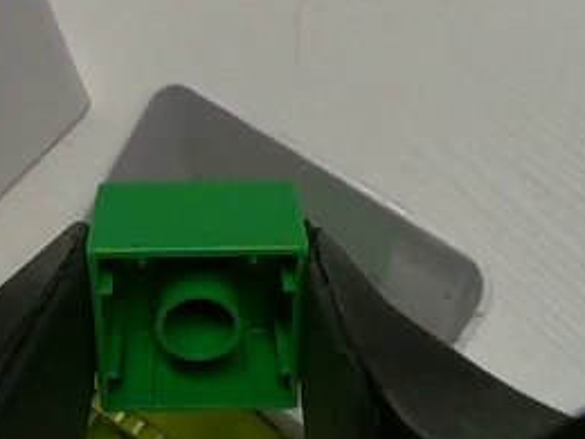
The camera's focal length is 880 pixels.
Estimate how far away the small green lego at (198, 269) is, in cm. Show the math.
Physical size ≈ 3.5 cm
Edge pixels: (198, 183), (198, 408)
Size in pixels = 408 − 183 = 225 px
Distance from the camera = focal length × physical size / size in pixels = 880 × 3.5 / 225 = 13.7 cm
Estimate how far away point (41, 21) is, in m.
0.316
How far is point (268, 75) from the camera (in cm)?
37.6
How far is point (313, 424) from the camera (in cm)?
11.5
